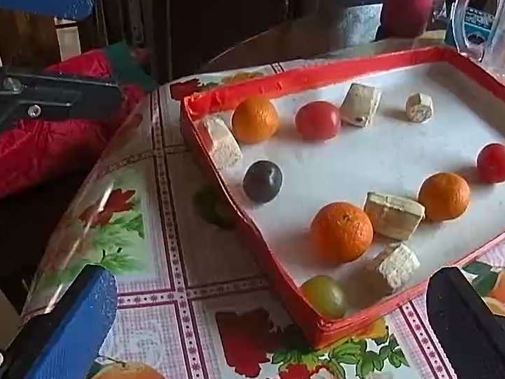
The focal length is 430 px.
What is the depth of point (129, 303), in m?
0.22
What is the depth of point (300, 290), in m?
0.20
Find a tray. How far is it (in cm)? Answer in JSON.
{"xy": [389, 157], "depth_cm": 33.0}
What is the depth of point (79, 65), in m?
0.73
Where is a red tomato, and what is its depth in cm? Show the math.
Location: (318, 119)
Opposite edges: (295, 121), (339, 121)
Apparent size = 339 - 295 = 44 px
True size ~ 3.3 cm
Distance from the camera = focal length * true size / apparent size = 430 * 3.3 / 44 = 32.2 cm
